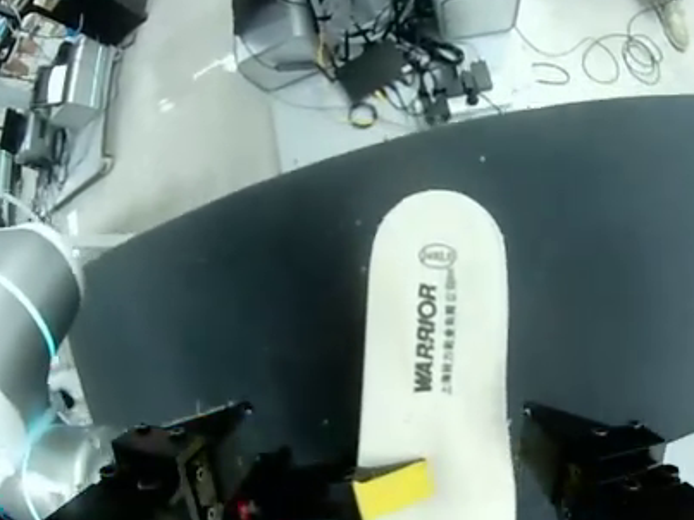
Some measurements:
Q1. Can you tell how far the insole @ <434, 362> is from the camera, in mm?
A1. 162 millimeters.

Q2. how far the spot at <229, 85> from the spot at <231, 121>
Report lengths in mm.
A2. 168 millimeters.

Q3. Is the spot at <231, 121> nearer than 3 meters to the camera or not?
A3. Yes.

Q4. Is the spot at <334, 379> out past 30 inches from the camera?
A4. No.

